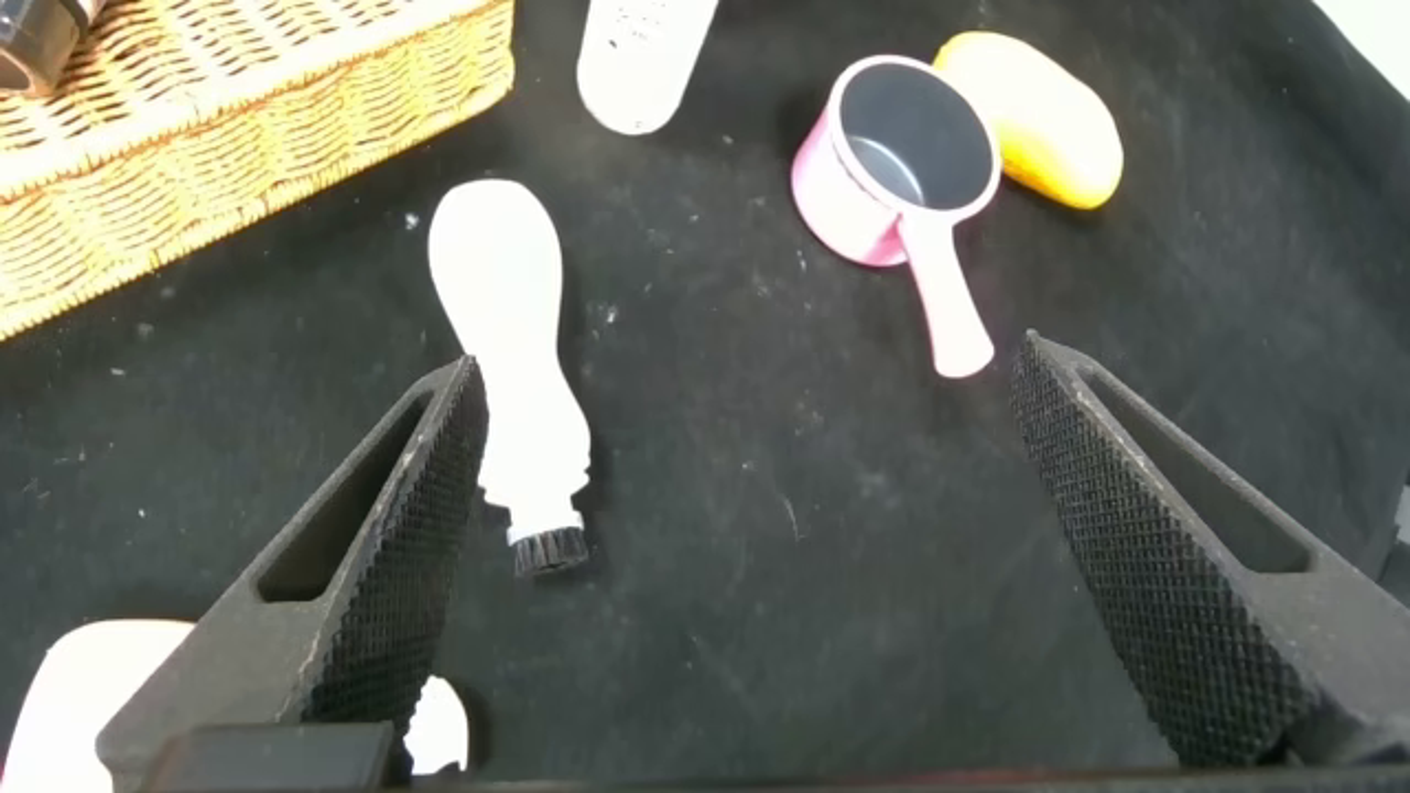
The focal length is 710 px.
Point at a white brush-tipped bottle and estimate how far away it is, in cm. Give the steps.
Position in the image: (496, 254)
Edges: (477, 181), (567, 565)
Size in pixels = sqrt((567 - 477)**2 + (565 - 181)**2) = 394 px
True size ~ 14.7 cm
Depth = focal length * true size / size in pixels = 710 * 14.7 / 394 = 26.5 cm
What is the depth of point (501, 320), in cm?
26.2
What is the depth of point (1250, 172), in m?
0.473
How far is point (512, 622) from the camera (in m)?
0.255
